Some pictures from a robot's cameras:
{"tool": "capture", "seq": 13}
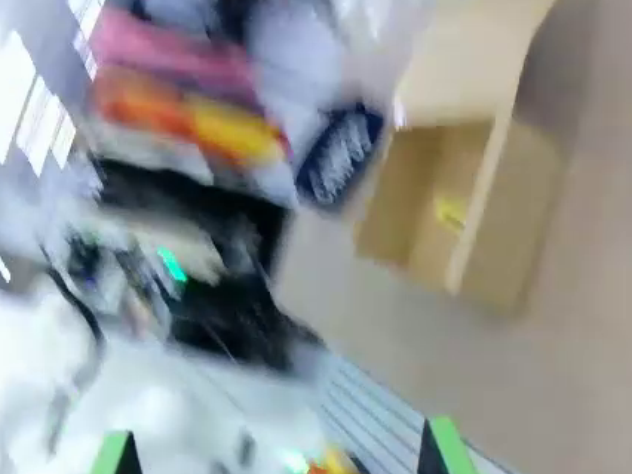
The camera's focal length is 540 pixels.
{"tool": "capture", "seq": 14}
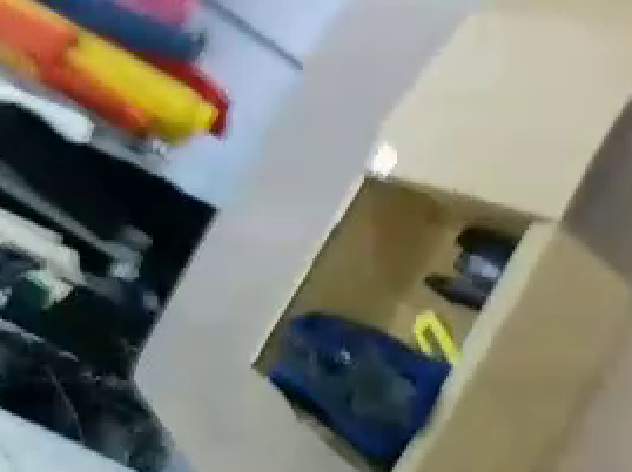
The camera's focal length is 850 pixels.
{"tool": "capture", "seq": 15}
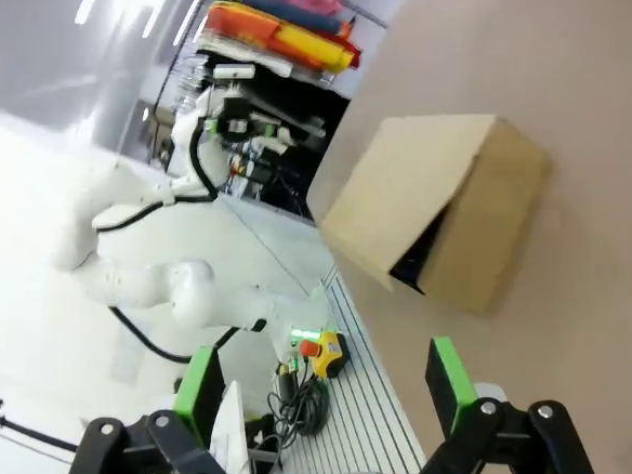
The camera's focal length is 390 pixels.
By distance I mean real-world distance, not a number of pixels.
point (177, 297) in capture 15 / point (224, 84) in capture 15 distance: 486 millimetres.
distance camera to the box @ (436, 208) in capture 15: 356 millimetres.
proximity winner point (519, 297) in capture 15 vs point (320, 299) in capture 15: Point (519, 297) in capture 15.
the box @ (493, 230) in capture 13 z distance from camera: 497 millimetres.
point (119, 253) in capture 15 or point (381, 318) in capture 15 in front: Point (381, 318) in capture 15.
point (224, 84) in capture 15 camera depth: 737 millimetres.
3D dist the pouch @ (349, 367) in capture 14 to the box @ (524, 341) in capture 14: 102 millimetres.
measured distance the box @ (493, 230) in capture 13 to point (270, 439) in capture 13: 693 millimetres.
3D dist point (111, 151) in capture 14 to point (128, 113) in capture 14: 114 millimetres.
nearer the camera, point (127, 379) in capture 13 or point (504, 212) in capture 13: Point (504, 212) in capture 13.
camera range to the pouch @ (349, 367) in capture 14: 486 millimetres.
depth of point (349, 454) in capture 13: 942 millimetres.
